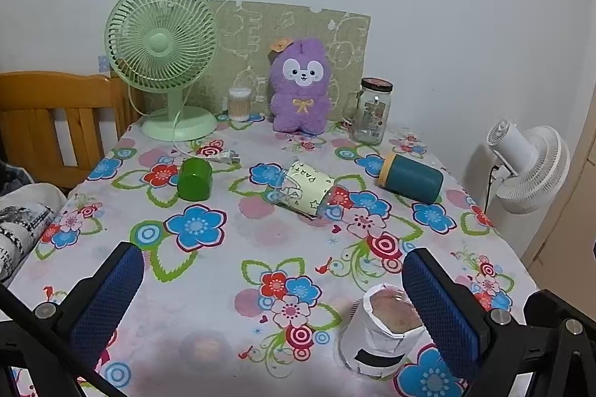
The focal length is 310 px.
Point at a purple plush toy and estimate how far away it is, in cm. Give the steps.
Pixel: (299, 71)
Opposite edges: (272, 86), (328, 86)
Span in pixels = 328 - 272 = 56 px
Actual span ≈ 12.7 cm
Distance = focal length · actual span / span in pixels = 310 · 12.7 / 56 = 70.3 cm
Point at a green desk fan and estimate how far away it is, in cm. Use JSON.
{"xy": [162, 28], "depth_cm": 48.7}
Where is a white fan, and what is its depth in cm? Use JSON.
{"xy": [536, 158], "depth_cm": 65.2}
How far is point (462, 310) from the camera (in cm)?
6.8
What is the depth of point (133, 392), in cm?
19.5
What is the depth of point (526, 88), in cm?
77.3
